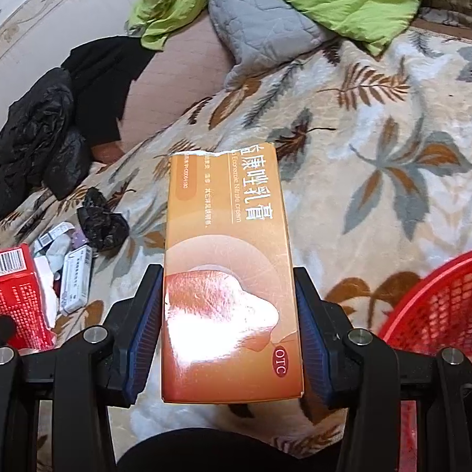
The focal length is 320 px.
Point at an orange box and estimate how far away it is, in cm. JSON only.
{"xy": [229, 342], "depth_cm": 9.8}
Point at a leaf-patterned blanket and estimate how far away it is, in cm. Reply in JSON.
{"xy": [436, 148], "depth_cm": 28.0}
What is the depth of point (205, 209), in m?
0.124
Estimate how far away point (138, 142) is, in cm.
85.4
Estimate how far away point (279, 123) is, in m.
0.504
